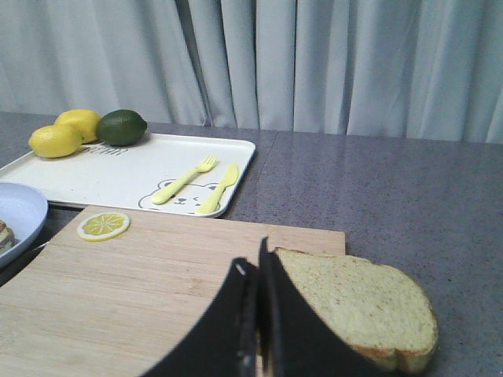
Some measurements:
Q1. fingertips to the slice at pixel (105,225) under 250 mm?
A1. No

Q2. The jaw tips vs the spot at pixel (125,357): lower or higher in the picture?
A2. Higher

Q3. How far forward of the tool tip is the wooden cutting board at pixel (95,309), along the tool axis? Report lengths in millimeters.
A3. Around 184 mm

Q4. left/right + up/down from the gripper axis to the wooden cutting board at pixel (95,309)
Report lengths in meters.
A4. Left 0.140 m, then down 0.158 m

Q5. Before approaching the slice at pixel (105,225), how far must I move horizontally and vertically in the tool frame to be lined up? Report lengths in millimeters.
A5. Left 173 mm, then down 140 mm

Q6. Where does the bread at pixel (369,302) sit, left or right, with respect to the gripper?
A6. Right

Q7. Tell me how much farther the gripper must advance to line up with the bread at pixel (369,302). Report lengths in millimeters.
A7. Around 175 mm

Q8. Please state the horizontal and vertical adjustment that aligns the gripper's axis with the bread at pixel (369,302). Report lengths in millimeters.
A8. Right 98 mm, then down 142 mm

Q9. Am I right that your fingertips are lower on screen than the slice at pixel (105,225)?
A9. Yes

